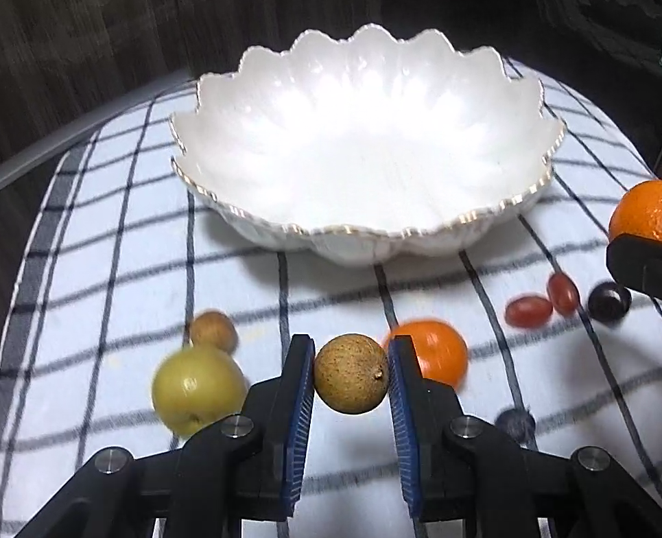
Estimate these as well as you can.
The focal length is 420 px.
The distance from the camera to point (x=586, y=179) is 304 millimetres.
The camera is separated from point (x=384, y=91) by 380 millimetres.
In this image, the depth of point (x=59, y=534) is roughly 47 millimetres.
Of point (x=472, y=309) and point (x=568, y=197), the one nearer the lens is point (x=472, y=309).
The camera sees point (x=437, y=234) at a depth of 206 millimetres.
Measured from the camera, point (x=589, y=21) is 427 millimetres away.
